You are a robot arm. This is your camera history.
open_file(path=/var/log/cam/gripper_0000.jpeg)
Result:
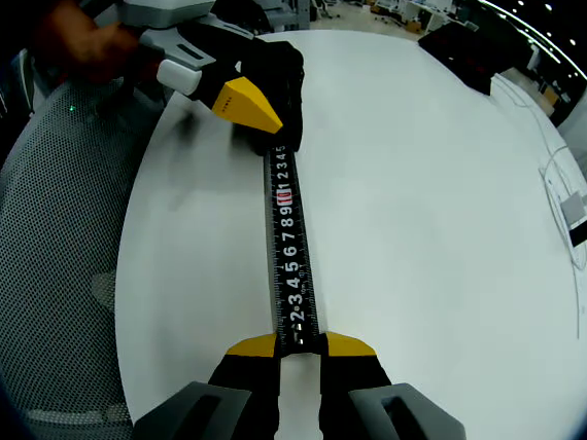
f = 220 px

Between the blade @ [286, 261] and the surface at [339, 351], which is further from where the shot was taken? The blade @ [286, 261] is further away.
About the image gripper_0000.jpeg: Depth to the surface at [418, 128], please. Its depth is about 189 mm.
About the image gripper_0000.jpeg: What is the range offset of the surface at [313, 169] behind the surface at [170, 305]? 39 mm.
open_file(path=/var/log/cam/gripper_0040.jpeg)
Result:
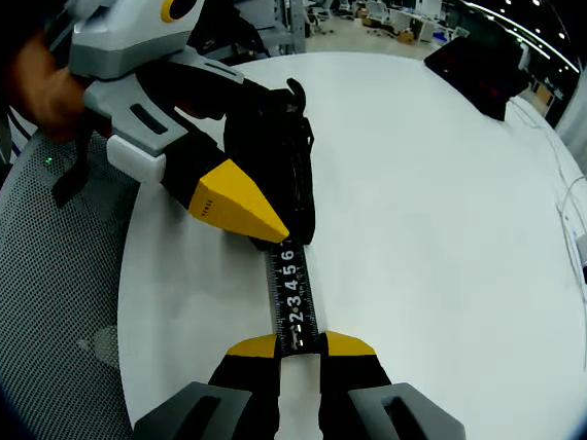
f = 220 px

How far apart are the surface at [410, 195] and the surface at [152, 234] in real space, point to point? 232 mm
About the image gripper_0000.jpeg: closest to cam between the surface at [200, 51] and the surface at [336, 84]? The surface at [200, 51] is the nearer one.
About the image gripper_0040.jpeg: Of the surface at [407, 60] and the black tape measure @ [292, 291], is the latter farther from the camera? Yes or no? No.
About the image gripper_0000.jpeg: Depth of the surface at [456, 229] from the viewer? I'd say 144 mm.
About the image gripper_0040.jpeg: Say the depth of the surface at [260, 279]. Around 147 mm.
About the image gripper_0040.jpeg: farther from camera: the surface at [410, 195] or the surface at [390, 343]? I'd go with the surface at [410, 195].
